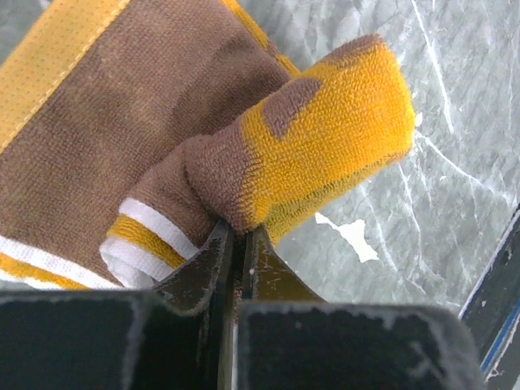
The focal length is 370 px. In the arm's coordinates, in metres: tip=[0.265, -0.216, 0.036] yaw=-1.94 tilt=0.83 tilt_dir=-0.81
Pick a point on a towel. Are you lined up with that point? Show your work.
Towel: at (146, 128)
Where the gripper would land if lowered vertically: (218, 211)
Offset right in the picture ≈ -0.036 m
Offset up in the picture ≈ 0.040 m
Picture right, in the arm's axes = (cos(yaw), sin(yaw)) = (cos(-1.94), sin(-1.94)) = (-0.361, -0.933)
Picture up, in the arm's axes = (-sin(yaw), cos(yaw)) = (0.933, -0.361)
Move = offset right · picture right + offset up · picture up = -0.036 · (-0.361, -0.933) + 0.040 · (0.933, -0.361) = (0.050, 0.019) m
New position = tip + move = (0.265, -0.216) + (0.050, 0.019) = (0.315, -0.197) m
Distance to move = √(0.050² + 0.019²) = 0.053 m
Lined up (within 0.02 m)? 0.053 ≥ 0.02, so no
